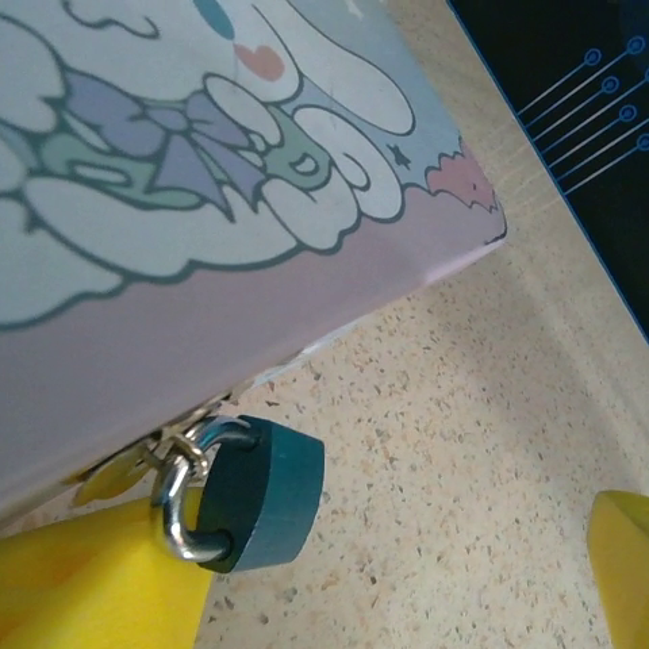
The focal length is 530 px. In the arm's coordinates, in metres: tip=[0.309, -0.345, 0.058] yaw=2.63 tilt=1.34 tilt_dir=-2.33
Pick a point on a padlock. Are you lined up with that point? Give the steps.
Padlock: pixel (262, 490)
Spot straight below the gripper: (251, 575)
Gap right in the picture ≈ -0.025 m (as if seen from straight overhead; perspective puts the point's pixel right of the landing spot)
Gap up in the picture ≈ -0.003 m
Picture right, in the arm's axes = (cos(yaw), sin(yaw)) = (cos(2.63), sin(2.63)) = (-0.872, 0.490)
Picture up, in the arm's axes = (-sin(yaw), cos(yaw)) = (-0.490, -0.872)
Move = gap right * picture right + gap up * picture up = -0.025 * (-0.872, 0.490) + (-0.003) * (-0.490, -0.872) = (0.023, -0.010) m
New position = tip + move = (0.309, -0.345) + (0.023, -0.010) = (0.332, -0.355) m
Length of the move = sqrt(0.023^2 + (-0.010)^2) = 0.025 m
Lined up (within 0.02 m)? 0.025 >= 0.02, so no
